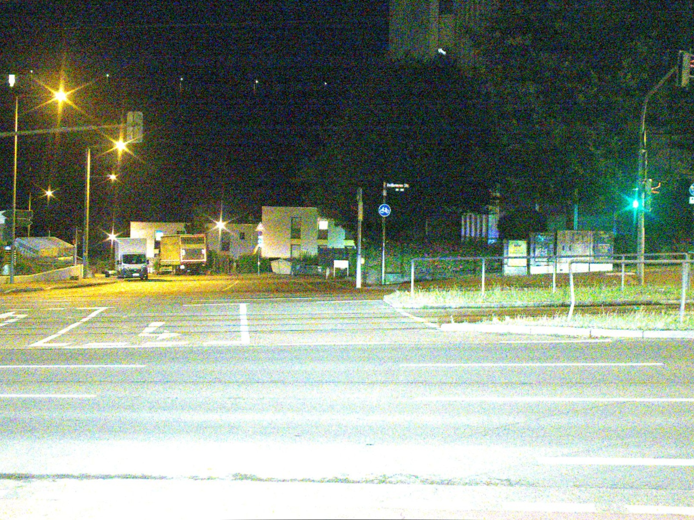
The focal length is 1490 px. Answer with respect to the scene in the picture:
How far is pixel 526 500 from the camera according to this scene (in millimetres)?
8939

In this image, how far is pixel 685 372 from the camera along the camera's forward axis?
54.1 feet

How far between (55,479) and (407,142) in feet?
151

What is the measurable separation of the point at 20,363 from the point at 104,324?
857 cm

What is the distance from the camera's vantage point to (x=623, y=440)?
457 inches

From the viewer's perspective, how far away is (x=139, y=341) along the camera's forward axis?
21.5 m

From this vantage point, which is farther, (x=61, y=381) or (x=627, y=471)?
(x=61, y=381)

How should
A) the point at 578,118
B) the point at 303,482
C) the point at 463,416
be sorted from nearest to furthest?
the point at 303,482 < the point at 463,416 < the point at 578,118

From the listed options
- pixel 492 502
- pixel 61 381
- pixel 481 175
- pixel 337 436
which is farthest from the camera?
pixel 481 175

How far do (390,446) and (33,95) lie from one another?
2223 inches

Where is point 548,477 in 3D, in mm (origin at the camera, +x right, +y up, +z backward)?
(1333, -1431, -9864)

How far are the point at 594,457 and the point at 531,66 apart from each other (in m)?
40.3

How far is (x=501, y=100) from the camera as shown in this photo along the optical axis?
56634 mm

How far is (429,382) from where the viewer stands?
51.1 ft

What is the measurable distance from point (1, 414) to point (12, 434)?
1.32m

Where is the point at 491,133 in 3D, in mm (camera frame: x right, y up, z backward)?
(5427, 4730, -55928)

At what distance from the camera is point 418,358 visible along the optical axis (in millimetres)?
18248

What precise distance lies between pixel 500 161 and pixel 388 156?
579 centimetres

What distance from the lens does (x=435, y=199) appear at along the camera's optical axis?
185 feet

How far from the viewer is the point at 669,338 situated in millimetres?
20234

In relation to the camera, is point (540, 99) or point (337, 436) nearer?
point (337, 436)

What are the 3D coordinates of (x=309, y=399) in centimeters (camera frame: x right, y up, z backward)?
(-36, -132, -1410)
